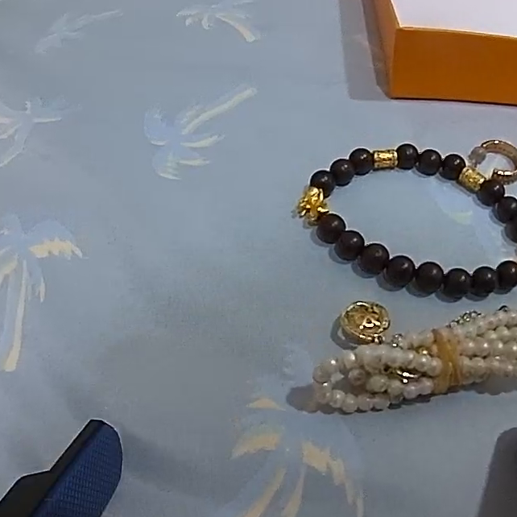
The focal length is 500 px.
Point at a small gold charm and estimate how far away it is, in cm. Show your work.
Location: (363, 320)
Endpoints: (339, 322), (390, 322)
Size in pixels = 390 - 339 = 51 px
Physical size ≈ 1.3 cm
Distance from the camera = focal length * physical size / size in pixels = 500 * 1.3 / 51 = 12.7 cm
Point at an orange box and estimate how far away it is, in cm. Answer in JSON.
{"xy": [506, 8], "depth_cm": 23.0}
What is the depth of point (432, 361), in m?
0.11
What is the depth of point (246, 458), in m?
0.11
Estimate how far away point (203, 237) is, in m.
0.15
